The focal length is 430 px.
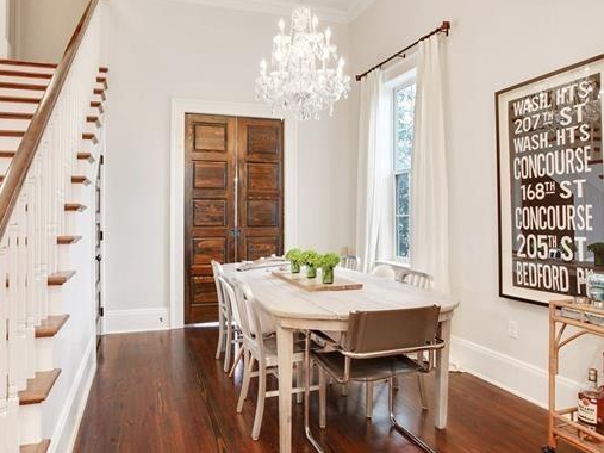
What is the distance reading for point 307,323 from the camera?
217 centimetres

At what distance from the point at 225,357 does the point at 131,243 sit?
1.92 metres

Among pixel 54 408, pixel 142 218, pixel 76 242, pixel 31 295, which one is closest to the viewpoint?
pixel 31 295

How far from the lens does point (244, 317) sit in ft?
8.44

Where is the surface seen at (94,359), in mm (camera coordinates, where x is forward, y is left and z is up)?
(3485, 1737, -1112)

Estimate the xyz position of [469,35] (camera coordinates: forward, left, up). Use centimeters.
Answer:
(358, -136, 156)

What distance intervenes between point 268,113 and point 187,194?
1424 millimetres

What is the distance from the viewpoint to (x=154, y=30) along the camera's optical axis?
4.83 meters

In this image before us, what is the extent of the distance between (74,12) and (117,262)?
3.46 meters

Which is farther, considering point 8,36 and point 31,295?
point 8,36

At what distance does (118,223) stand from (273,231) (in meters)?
1.81

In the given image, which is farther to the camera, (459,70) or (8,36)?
(8,36)

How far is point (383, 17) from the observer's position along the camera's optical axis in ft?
16.0

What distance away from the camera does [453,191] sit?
12.3 feet

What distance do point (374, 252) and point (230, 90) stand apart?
2.56m

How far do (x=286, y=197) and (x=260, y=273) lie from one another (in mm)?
2052

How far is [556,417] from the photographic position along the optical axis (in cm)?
228

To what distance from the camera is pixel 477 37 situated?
351 cm

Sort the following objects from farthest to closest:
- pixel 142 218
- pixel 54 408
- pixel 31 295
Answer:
pixel 142 218, pixel 54 408, pixel 31 295

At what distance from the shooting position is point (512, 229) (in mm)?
3157

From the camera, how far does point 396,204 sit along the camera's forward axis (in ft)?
15.7

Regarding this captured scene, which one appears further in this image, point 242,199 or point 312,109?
point 242,199

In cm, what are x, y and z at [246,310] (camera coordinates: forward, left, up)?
(249, 33, -49)
